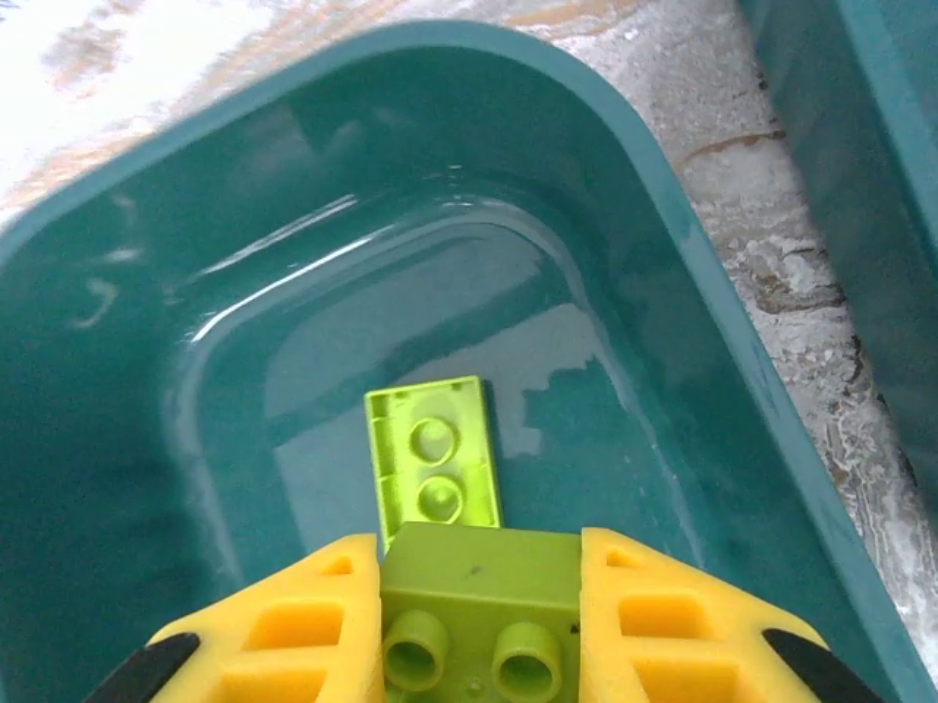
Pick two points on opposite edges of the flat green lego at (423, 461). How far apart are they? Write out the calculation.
True size ≈ 3.1 cm
Endpoints: (375, 469), (489, 452)
Size in pixels = √((489 − 375)² + (469 − 452)²) = 115 px
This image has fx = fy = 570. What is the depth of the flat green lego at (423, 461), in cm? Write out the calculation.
Depth = focal length × true size / size in pixels = 570 × 3.1 / 115 = 15.4 cm
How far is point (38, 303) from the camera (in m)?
0.131
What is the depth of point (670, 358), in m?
0.133
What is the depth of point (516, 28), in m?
0.176
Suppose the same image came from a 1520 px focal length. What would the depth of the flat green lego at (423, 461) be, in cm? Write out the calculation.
Depth = focal length × true size / size in pixels = 1520 × 3.1 / 115 = 41.0 cm
